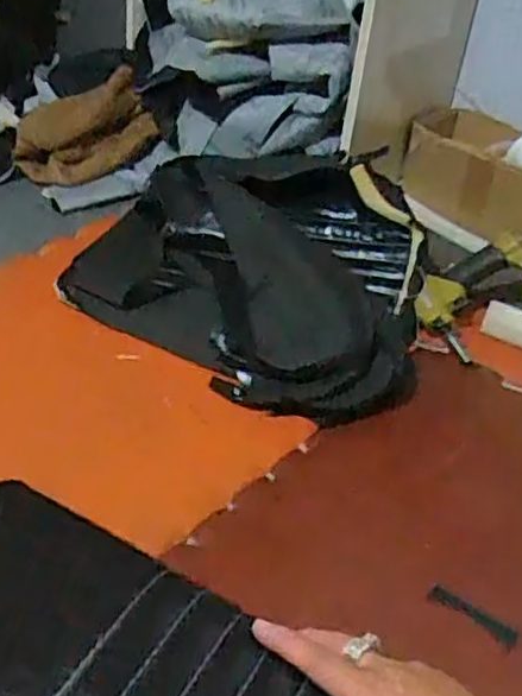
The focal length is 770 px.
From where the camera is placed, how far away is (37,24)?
1.408m

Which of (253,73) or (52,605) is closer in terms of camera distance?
(52,605)

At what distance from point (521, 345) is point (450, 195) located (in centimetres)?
44.0

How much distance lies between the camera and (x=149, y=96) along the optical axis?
127.4 centimetres

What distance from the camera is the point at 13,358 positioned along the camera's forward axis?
89.9 centimetres

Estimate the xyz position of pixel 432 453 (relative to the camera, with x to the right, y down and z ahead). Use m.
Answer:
(0.191, 0.115, 0.870)

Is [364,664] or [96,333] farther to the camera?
[96,333]

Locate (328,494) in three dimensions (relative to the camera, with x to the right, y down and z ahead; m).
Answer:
(0.070, 0.149, 0.810)

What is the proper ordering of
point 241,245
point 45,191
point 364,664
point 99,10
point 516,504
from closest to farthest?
point 364,664, point 516,504, point 241,245, point 45,191, point 99,10

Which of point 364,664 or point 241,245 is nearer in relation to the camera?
point 364,664

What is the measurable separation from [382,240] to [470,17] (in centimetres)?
55.3

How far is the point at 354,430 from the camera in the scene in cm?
87.4

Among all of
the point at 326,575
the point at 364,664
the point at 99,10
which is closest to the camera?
the point at 364,664

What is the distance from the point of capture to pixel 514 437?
891 millimetres

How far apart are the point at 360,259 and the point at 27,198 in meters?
0.537

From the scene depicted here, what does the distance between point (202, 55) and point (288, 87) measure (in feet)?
0.557

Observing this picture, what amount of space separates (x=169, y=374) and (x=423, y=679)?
51.8cm

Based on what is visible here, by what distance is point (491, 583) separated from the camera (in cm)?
75.2

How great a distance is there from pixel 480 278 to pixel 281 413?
1.209 ft

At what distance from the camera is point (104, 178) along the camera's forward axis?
4.018ft

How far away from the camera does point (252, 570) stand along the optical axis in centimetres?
75.2

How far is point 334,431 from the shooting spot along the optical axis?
86.8 centimetres

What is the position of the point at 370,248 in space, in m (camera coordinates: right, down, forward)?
(0.155, -0.142, 1.079)
